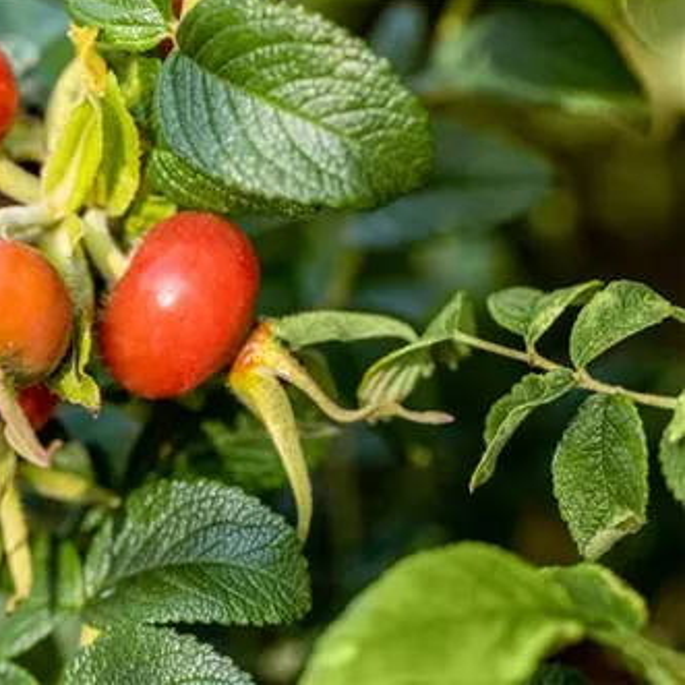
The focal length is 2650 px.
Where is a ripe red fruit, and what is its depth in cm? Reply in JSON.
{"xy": [181, 307], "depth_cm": 30.9}
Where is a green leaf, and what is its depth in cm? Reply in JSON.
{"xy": [197, 561], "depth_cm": 32.4}
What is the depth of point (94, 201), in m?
0.323
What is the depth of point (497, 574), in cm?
25.7
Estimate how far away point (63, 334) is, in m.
0.298
